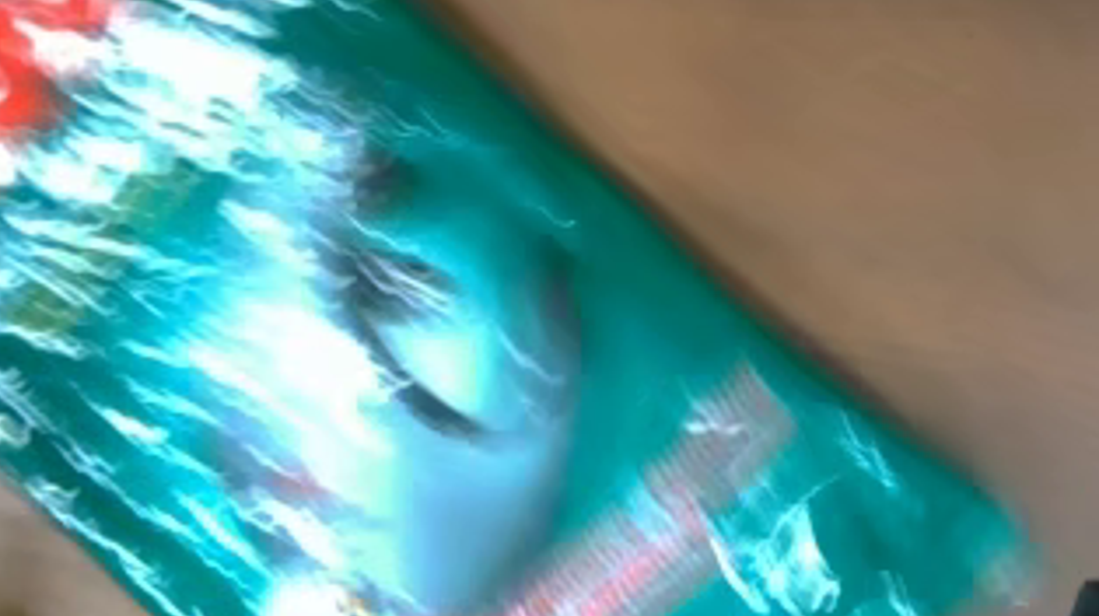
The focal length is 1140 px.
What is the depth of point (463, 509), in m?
0.220
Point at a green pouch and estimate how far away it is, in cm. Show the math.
Pixel: (117, 155)
Opposite edges: (66, 526), (477, 63)
Size in pixels = √((477 - 66)² + (526 - 63)²) = 619 px
True size ≈ 12.8 cm
Depth = focal length · true size / size in pixels = 1140 · 12.8 / 619 = 23.6 cm
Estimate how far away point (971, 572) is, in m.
0.221
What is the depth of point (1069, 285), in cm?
23.3
